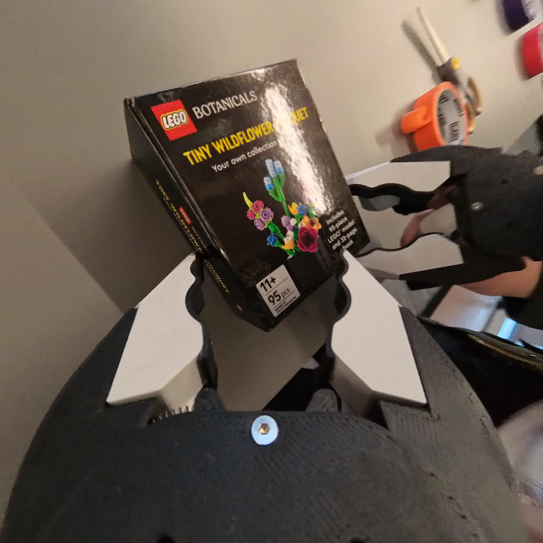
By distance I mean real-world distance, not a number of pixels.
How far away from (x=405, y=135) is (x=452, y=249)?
0.22m

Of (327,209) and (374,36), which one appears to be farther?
(374,36)

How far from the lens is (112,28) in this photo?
146 millimetres

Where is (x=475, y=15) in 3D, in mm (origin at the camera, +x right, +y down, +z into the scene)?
(355, -445, 396)

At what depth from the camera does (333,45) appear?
0.24 metres

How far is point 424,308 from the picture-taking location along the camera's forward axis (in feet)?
5.39

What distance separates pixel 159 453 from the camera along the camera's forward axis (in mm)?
47

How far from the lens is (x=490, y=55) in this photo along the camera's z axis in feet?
1.39

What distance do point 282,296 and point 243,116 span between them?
0.344 ft

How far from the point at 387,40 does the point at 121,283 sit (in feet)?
1.31

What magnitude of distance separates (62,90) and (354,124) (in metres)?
0.25

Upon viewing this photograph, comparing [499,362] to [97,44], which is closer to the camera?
[97,44]

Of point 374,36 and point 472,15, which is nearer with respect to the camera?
point 374,36

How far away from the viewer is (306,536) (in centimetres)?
3.7

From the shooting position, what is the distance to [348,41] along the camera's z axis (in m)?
0.25

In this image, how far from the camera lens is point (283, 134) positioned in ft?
0.46

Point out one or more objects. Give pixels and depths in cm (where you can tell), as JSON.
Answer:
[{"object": "orange tape roll", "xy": [437, 117]}, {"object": "black glossy box", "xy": [249, 176], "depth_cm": 12.8}]

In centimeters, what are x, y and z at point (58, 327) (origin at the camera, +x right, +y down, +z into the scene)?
(-12.6, 3.3, 13.5)
